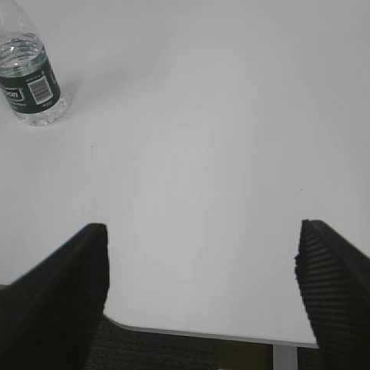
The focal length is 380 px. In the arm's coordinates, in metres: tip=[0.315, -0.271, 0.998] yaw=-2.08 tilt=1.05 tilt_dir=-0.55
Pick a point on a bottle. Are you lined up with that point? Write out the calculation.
Bottle: pixel (22, 73)
Going straight down, the gripper lands at: (183, 368)
Offset right in the picture: about -0.166 m
Offset up in the picture: about 0.252 m
Picture right, in the arm's axes = (cos(yaw), sin(yaw)) = (cos(-2.08), sin(-2.08)) = (-0.487, -0.873)
Picture up, in the arm's axes = (-sin(yaw), cos(yaw)) = (0.873, -0.487)
Move = offset right * picture right + offset up * picture up = -0.166 * (-0.487, -0.873) + 0.252 * (0.873, -0.487) = (0.301, 0.022) m
New position = tip + move = (0.315, -0.271) + (0.301, 0.022) = (0.616, -0.249) m
Distance to move = sqrt(0.301^2 + 0.022^2) = 0.302 m
Lined up (within 0.02 m)? 0.302 >= 0.02, so no
